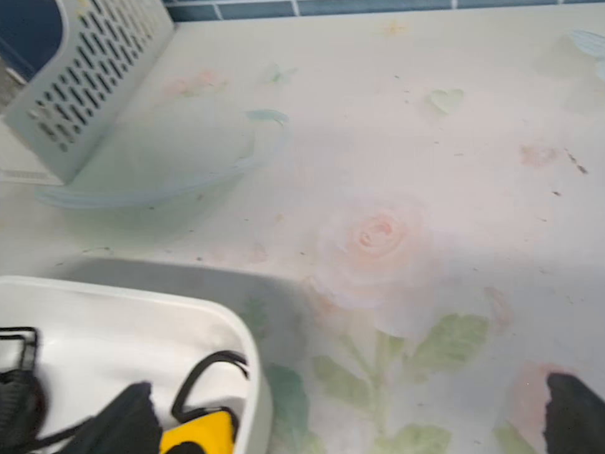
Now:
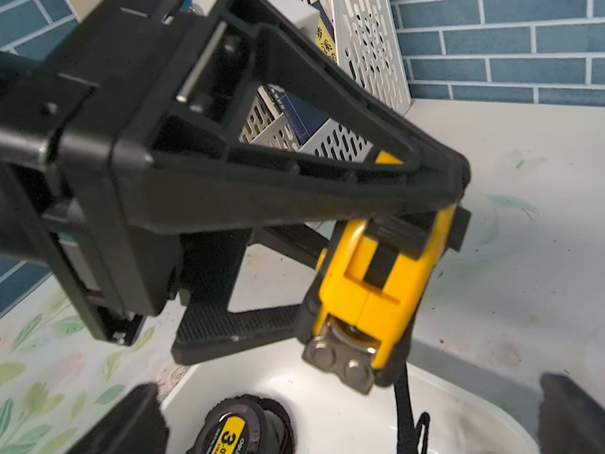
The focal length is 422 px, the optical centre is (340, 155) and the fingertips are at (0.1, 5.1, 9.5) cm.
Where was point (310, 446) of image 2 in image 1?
[64, 398]
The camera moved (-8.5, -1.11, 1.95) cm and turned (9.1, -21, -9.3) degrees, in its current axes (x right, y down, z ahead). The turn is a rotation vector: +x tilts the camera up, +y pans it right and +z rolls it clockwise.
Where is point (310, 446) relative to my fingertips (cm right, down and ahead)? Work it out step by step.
Same point in image 1: (64, 398)
Lens distortion: small
With the camera's turn undone = (64, 398) rotated by (-9.1, 21, 9.3) degrees = (198, 411)
Disparity in x = 198 − 310 = -112 px
Pixels from centre = 198 − 340 = -142 px
Depth = (focal length × move right − pixels from centre × move ahead) ÷ disparity = (422 × (-8.5) − (-142) × 1.95) ÷ (-112) = (-3587 − (-276.9)) ÷ (-112) = -3310.1 ÷ (-112) = 29.6 cm
Right of the camera ≈ -2.1 cm
Down from the camera ≈ 19.0 cm
Offset = (right, down, depth) − fingertips = (-2.1, 19.0, 29.6) − (0.1, 5.1, 9.5) = (-2.2, 13.9, 20.1) cm
Would the fingertips close on that exact spot? no
